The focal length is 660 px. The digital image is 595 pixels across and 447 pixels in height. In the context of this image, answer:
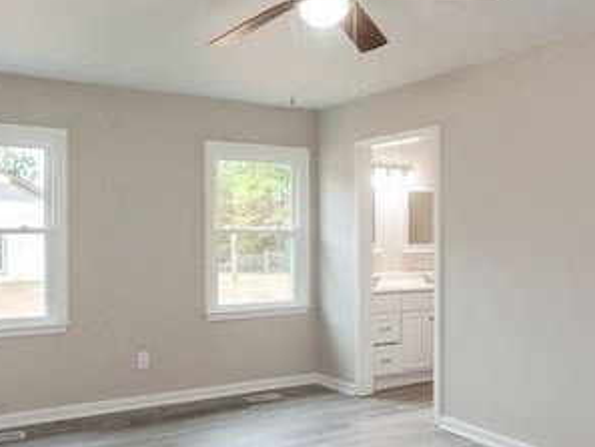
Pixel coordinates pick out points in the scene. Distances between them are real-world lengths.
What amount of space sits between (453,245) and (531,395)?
1.07 m

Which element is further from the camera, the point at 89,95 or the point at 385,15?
the point at 89,95

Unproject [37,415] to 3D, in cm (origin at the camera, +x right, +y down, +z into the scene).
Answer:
(-182, 134, 440)

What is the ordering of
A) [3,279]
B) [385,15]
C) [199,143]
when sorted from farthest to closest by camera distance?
[199,143] → [3,279] → [385,15]

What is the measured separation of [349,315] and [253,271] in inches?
34.7

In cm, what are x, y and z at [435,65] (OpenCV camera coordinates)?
(88, -102, 434)

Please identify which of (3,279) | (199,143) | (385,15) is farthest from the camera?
(199,143)

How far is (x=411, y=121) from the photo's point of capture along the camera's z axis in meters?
4.86

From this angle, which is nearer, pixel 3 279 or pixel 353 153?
pixel 3 279

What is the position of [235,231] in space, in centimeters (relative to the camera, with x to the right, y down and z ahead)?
(-53, 7, 541)

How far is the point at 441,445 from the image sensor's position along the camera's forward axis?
4155mm

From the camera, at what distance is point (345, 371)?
5522mm

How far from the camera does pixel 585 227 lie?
12.1ft

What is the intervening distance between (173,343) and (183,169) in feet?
4.47

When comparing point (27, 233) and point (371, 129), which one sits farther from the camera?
point (371, 129)

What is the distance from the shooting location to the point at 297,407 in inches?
195

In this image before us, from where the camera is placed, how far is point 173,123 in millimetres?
5054

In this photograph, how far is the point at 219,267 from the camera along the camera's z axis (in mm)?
5318

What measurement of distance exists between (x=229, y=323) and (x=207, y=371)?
1.39 feet

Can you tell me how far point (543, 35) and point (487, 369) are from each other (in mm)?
2043

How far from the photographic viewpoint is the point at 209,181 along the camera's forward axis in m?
5.23

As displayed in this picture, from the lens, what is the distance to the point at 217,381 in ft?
17.2

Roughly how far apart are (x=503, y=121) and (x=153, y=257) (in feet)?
8.68
